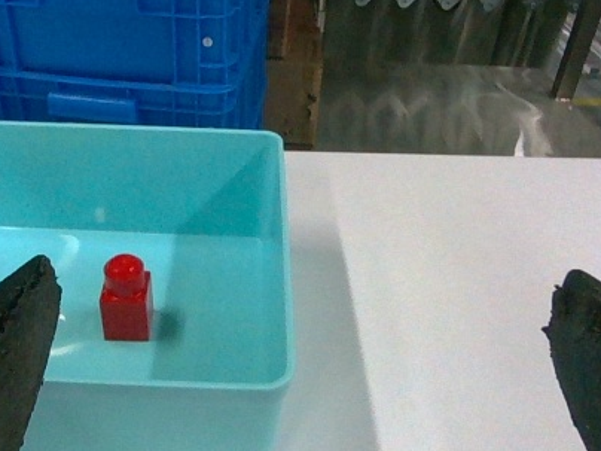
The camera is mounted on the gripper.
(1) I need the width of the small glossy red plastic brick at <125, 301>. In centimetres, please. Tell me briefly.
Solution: 3.2 cm
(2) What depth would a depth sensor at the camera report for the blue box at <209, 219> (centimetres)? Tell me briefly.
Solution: That's 49.6 cm.
